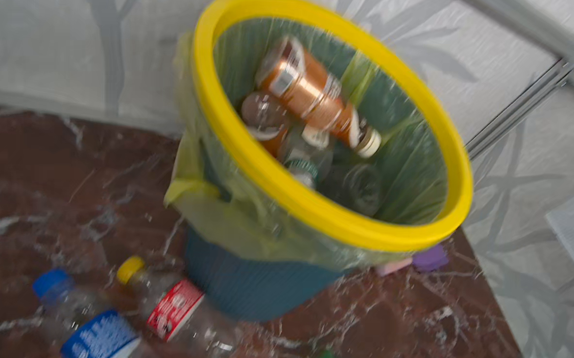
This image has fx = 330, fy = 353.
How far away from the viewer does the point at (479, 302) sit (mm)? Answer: 648 millimeters
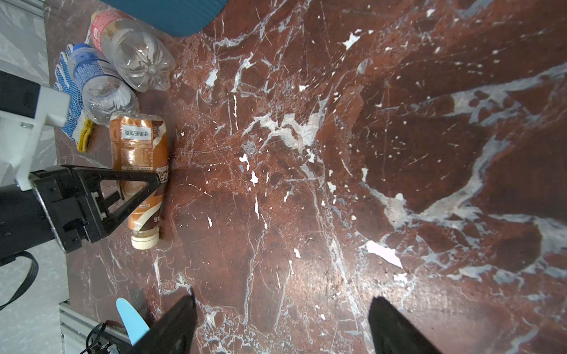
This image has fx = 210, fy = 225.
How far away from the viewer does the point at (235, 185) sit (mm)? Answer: 238 millimeters
